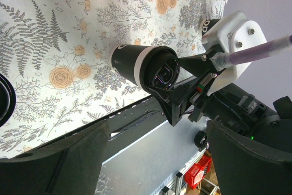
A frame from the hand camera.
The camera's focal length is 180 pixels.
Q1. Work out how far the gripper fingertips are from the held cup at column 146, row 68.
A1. The fingertips are 16.0 centimetres from the held cup at column 146, row 68.

